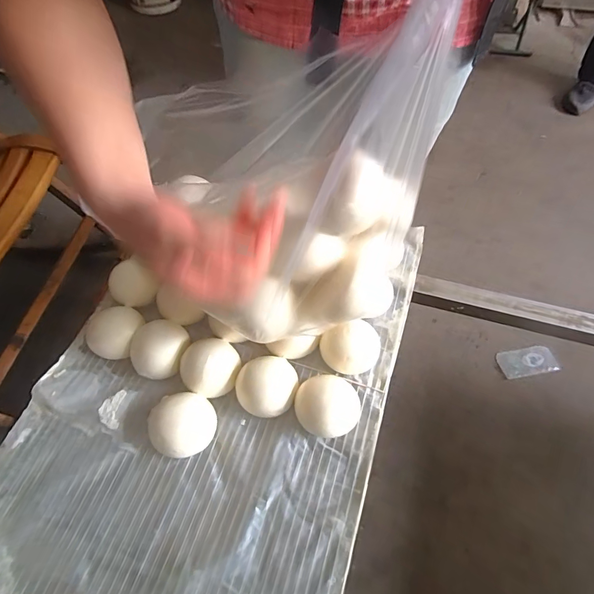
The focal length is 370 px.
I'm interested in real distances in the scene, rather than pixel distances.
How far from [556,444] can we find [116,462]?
0.925 m

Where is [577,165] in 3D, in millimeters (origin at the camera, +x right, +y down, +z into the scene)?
(1025, -478, 1370)

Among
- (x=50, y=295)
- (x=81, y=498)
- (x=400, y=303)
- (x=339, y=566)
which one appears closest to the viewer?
(x=339, y=566)

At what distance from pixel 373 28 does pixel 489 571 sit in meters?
0.970

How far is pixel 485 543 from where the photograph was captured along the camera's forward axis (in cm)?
76.6

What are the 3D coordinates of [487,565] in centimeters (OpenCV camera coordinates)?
(38.2, 54.0, 74.9)

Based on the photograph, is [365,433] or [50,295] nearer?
[365,433]

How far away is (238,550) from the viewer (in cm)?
47.0

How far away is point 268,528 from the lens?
0.482m

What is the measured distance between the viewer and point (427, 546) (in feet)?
2.484

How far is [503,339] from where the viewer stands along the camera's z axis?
3.162ft

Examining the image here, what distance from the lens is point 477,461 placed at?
2.746 feet

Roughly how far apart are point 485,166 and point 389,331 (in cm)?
103.4

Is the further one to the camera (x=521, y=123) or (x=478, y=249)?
(x=521, y=123)

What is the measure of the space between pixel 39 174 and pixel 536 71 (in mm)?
1862

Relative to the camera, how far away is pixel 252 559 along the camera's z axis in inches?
18.60

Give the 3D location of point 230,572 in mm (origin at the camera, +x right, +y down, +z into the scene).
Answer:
(-82, 343, 464)

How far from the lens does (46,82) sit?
25.5cm

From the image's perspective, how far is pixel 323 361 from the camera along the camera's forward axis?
578mm

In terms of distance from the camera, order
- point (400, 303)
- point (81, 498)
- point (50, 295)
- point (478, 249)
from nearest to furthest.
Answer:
point (81, 498) → point (400, 303) → point (50, 295) → point (478, 249)

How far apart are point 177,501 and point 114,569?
0.102 meters

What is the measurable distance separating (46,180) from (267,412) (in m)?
0.656

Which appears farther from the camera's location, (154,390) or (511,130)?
(511,130)
